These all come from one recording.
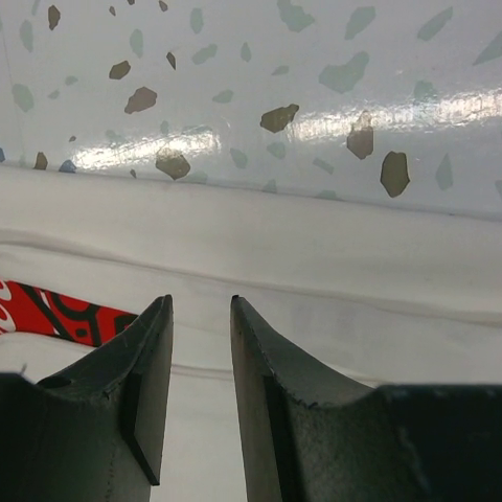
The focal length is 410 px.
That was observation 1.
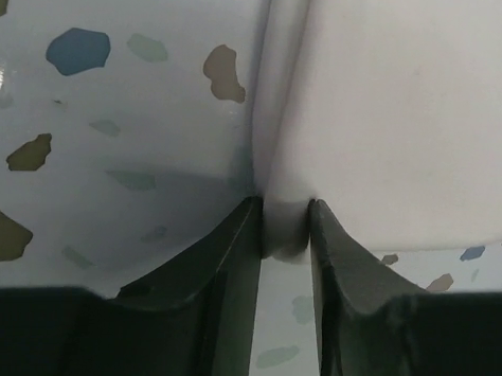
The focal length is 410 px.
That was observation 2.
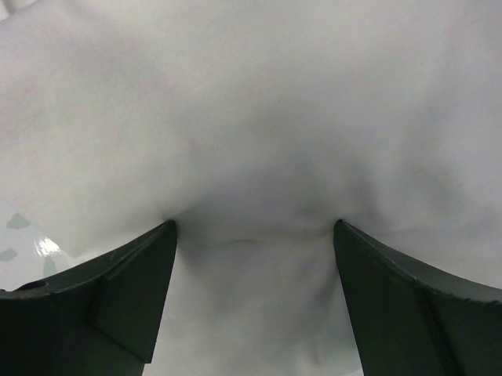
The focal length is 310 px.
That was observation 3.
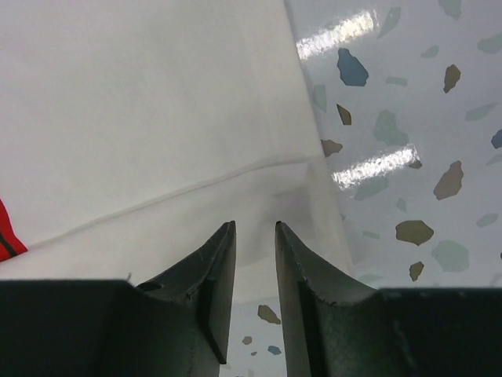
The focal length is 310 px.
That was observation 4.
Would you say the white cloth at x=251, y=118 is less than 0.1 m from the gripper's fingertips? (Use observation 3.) yep
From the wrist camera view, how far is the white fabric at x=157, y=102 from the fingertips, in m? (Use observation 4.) 0.094 m
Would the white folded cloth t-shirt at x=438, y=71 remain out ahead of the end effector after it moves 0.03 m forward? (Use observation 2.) yep
